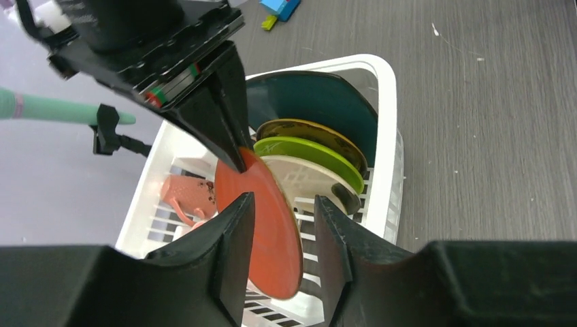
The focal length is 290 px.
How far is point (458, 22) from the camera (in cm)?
42.3
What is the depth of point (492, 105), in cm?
36.1
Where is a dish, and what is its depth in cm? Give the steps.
Position in the image: (279, 146)
Opposite edges: (262, 139), (362, 178)
Apparent size = √((362 - 262)² + (178 - 139)²) = 107 px
True size ≈ 12.3 cm
Depth = focal length × true size / apparent size = 290 × 12.3 / 107 = 33.3 cm
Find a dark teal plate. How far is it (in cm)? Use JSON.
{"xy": [309, 95], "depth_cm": 30.9}
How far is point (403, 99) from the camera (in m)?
0.433
